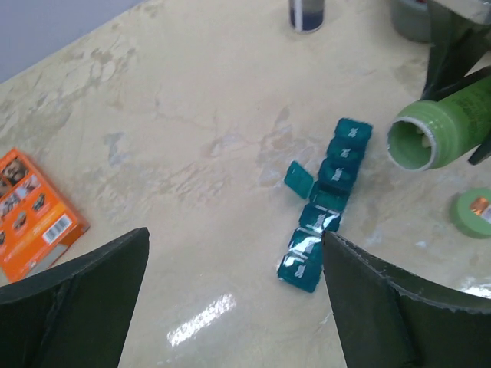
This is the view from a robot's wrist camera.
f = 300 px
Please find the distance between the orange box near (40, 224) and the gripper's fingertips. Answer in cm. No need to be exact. 33
